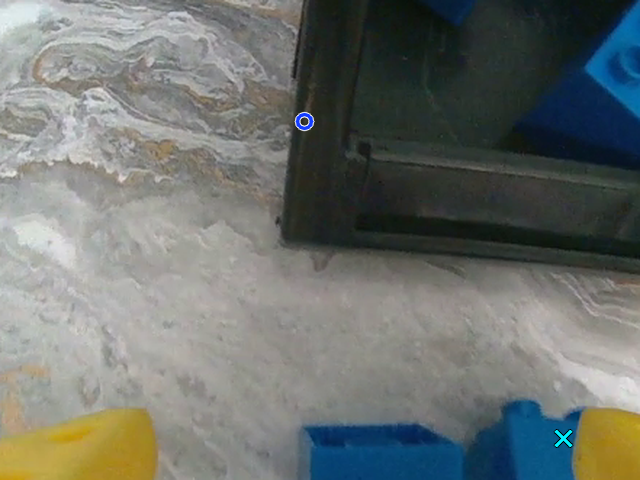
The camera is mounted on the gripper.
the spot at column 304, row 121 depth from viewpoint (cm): 10.2
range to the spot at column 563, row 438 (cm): 12.1
